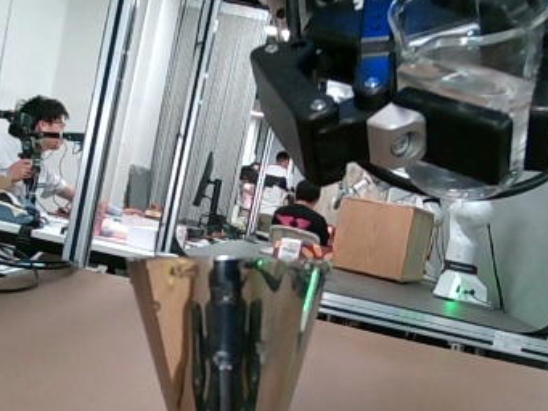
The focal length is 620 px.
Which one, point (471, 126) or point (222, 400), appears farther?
point (471, 126)

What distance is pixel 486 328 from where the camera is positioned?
1.716 m

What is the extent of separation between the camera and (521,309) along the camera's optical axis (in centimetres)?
211.2

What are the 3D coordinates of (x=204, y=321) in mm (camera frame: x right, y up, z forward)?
(-13, -22, 115)

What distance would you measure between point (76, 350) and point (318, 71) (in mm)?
458

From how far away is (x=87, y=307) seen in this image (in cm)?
84.8

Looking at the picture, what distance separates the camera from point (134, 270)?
4.88 inches

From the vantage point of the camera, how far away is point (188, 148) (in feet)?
6.090

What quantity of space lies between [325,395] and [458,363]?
461 millimetres

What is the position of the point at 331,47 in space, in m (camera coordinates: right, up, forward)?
(0.023, 0.064, 0.261)

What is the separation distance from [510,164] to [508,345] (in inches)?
63.75

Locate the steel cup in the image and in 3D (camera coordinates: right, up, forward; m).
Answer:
(224, 357), at (-0.009, -0.029, 0.115)

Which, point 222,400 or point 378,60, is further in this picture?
point 378,60

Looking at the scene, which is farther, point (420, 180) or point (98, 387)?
point (98, 387)

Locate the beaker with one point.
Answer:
(471, 79)

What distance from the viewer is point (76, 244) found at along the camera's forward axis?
117.6 centimetres

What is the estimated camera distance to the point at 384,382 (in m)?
0.760

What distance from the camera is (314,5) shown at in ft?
0.893

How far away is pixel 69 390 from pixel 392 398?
36.8cm
